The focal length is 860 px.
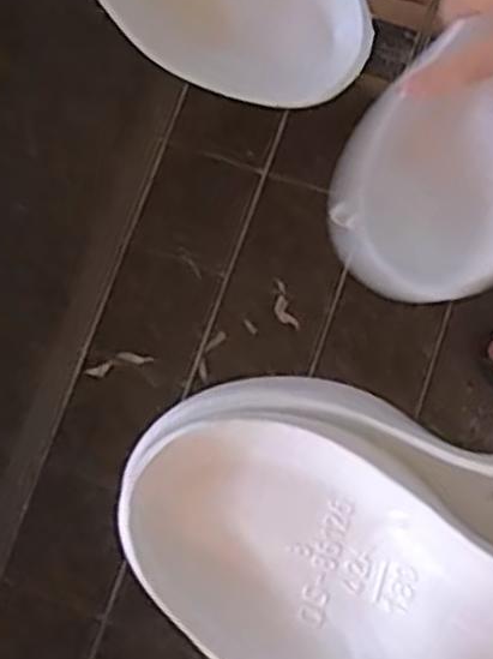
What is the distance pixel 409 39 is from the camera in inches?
20.28

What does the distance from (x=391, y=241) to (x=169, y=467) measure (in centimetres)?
17.8

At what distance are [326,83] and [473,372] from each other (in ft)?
2.724

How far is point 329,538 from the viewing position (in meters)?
0.423

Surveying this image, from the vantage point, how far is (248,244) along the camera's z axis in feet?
4.061

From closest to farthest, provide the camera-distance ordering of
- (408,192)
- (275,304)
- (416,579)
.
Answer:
(416,579) < (408,192) < (275,304)

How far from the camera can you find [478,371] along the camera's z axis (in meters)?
1.256

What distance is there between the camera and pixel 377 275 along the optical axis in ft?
1.447

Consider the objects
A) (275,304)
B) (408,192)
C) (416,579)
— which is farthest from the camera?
(275,304)

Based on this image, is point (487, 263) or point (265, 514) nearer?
point (265, 514)

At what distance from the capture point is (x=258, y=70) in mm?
502

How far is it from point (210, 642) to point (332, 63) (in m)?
0.317

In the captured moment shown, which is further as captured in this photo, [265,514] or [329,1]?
[329,1]

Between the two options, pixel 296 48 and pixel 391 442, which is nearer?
pixel 391 442

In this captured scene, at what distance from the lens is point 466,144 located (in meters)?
0.469

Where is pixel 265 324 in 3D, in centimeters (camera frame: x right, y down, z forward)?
(3.0, -0.9, 128.6)

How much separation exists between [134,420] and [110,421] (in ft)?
0.116

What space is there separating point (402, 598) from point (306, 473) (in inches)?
2.73

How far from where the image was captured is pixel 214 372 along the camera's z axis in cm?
128.9

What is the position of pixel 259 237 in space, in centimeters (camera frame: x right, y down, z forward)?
(1.9, -13.3, 123.7)

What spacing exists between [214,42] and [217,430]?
231 mm

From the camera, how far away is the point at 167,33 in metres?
0.495

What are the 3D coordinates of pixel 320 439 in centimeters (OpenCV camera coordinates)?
(3.5, 5.0, 40.7)
